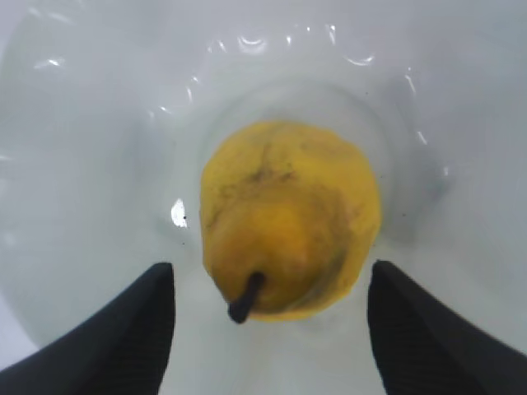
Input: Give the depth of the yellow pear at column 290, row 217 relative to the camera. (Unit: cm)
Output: 10.5 centimeters
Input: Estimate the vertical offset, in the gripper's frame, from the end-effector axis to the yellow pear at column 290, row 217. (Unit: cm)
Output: 2.7 centimeters up
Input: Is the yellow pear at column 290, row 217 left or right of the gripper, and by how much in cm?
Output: 0.5 centimeters right
